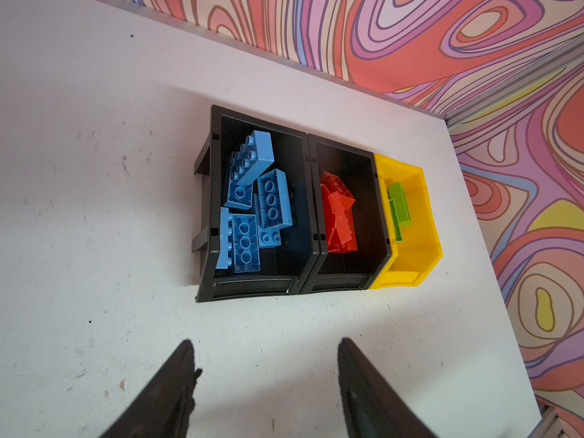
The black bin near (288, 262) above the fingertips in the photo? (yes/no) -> yes
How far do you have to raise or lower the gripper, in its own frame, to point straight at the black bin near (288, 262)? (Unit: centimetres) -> 9.2 down
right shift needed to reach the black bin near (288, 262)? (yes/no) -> yes
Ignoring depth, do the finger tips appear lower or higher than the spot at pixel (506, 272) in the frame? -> lower
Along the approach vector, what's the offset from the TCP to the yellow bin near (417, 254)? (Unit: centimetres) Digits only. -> 27.6
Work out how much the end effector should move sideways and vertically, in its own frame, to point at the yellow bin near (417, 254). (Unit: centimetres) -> 25.4 right / 15.2 down
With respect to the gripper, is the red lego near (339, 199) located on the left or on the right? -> right
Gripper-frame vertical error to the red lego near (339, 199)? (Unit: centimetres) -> 3.7 down
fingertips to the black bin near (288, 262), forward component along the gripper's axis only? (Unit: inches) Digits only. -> 7.0
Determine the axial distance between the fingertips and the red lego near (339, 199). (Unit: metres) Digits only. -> 0.226
